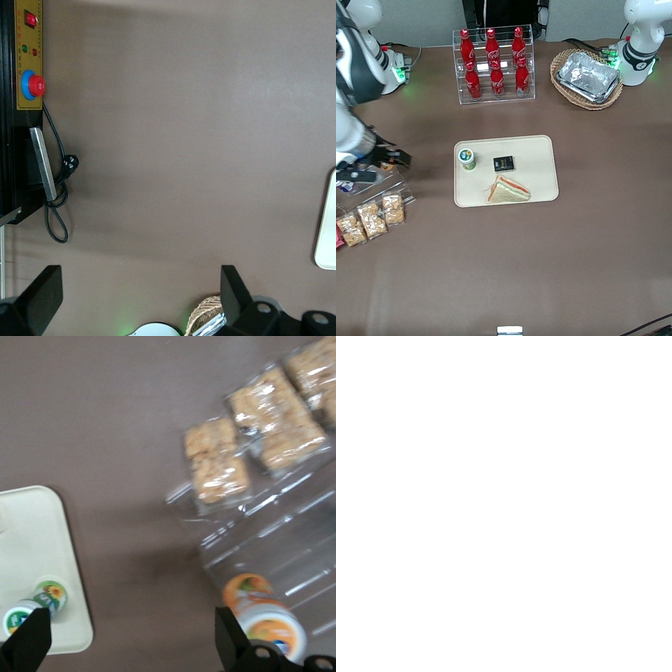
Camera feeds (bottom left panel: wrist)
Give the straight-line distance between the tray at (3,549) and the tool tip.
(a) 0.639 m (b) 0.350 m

b

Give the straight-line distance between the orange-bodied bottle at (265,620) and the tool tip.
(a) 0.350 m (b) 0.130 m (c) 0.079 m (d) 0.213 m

b

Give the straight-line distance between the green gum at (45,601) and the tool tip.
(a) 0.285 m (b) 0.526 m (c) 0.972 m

a

